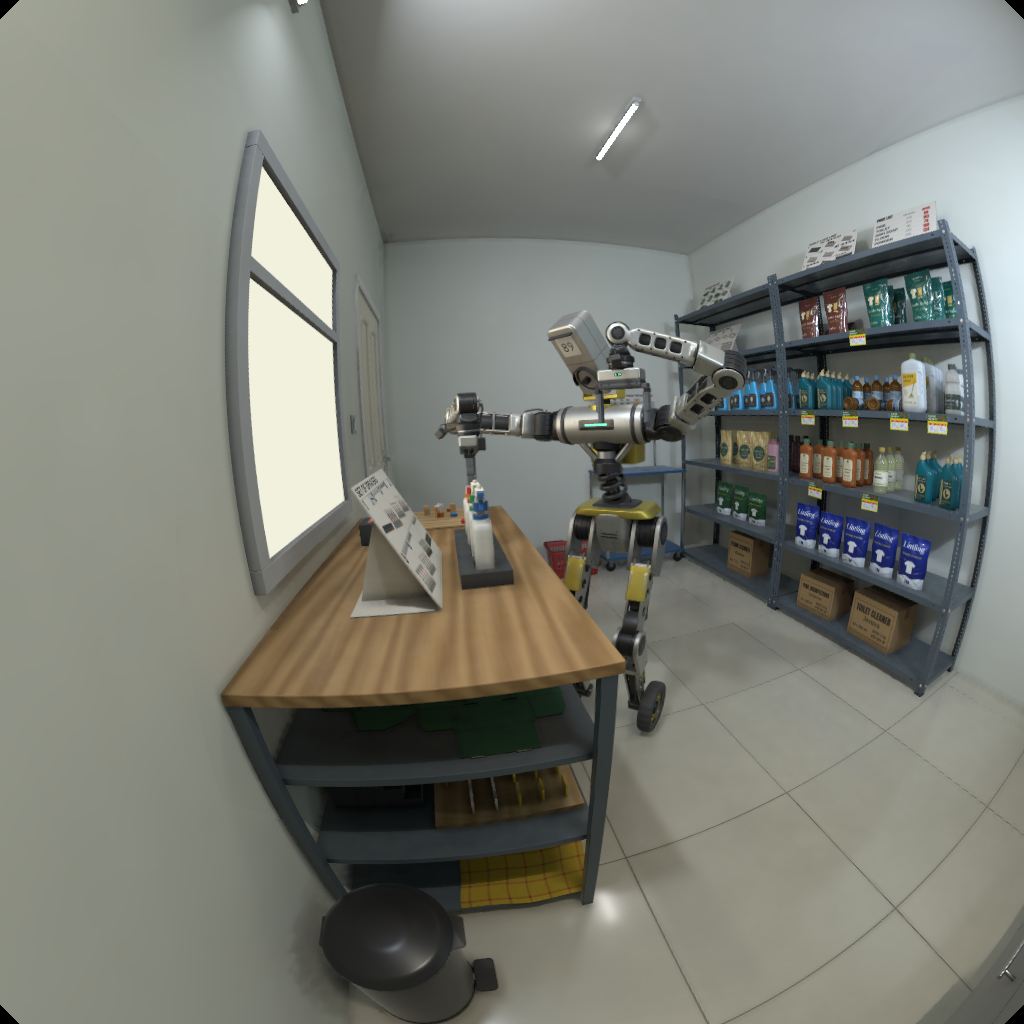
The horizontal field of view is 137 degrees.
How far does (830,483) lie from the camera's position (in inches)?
74.12

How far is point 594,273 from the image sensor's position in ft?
10.63

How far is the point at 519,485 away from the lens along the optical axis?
3484 millimetres

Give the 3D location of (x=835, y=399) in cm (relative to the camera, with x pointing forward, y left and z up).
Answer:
(183.3, -178.1, 62.0)

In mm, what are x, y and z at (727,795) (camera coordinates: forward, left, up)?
(1078, -715, -941)

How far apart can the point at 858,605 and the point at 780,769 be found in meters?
1.14

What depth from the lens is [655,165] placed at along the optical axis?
1892 millimetres

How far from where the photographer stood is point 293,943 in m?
0.42

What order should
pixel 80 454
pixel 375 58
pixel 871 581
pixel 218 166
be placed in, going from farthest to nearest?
pixel 871 581 → pixel 375 58 → pixel 218 166 → pixel 80 454

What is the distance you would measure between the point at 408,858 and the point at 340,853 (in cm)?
15.5

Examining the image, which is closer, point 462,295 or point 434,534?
point 434,534

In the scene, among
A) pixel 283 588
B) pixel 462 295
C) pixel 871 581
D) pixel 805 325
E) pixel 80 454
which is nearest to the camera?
pixel 80 454

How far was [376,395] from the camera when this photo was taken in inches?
103.44

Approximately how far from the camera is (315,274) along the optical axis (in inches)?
45.34

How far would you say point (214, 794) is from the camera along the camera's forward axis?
42.5cm

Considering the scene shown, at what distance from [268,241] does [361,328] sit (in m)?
1.44

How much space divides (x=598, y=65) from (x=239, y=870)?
266.9 centimetres

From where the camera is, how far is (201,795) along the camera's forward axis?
39.3 cm

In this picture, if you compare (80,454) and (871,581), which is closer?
(80,454)

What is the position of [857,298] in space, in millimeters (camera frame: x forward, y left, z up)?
(1704, -2021, 1249)

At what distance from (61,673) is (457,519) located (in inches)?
57.39

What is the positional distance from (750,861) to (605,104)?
3.03 m

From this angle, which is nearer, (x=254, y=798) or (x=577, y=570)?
(x=254, y=798)
